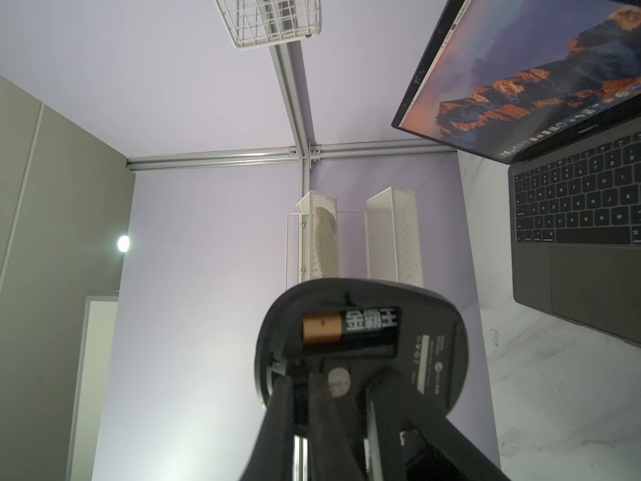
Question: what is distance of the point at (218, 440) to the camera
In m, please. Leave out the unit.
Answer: 0.645

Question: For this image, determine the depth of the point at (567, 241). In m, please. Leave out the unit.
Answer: 0.369

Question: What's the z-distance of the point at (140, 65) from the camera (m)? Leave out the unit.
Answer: 0.464

